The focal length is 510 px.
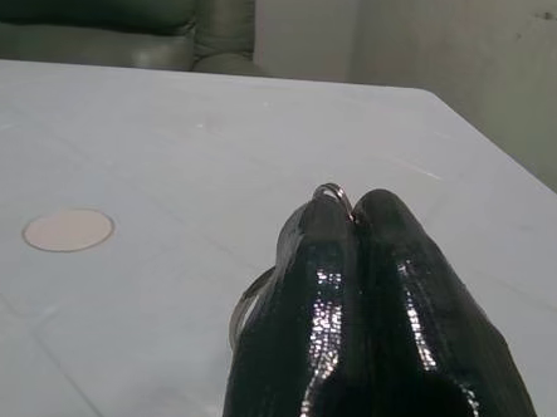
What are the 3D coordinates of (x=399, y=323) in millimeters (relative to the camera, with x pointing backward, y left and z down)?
(-64, -15, 14)

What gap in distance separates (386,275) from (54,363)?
0.179m

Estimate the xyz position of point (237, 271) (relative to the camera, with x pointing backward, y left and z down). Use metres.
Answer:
(-0.271, 0.022, 0.033)

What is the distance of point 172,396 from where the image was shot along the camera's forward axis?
19.7cm

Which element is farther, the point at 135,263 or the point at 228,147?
the point at 228,147

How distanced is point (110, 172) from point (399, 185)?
0.701 ft

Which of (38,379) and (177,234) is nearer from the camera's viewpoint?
(38,379)

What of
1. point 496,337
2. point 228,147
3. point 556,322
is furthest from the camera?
point 228,147

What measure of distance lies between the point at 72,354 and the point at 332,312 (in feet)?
0.590

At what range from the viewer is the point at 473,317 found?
64 mm

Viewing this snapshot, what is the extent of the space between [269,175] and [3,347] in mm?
216

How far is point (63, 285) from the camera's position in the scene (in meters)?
0.249

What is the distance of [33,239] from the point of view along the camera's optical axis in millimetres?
279

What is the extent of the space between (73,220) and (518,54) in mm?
803

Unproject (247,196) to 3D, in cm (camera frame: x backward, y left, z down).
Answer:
(-34.8, 2.1, -0.8)

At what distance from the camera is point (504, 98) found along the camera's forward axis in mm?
877

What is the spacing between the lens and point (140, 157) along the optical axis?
388 mm

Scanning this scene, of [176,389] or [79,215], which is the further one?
[79,215]

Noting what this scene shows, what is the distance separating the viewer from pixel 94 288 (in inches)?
9.82

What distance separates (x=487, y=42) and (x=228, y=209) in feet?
2.661

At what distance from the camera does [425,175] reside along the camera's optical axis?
16.41 inches

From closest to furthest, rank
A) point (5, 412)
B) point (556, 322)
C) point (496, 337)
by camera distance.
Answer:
1. point (496, 337)
2. point (5, 412)
3. point (556, 322)

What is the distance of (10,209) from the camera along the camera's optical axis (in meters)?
0.304
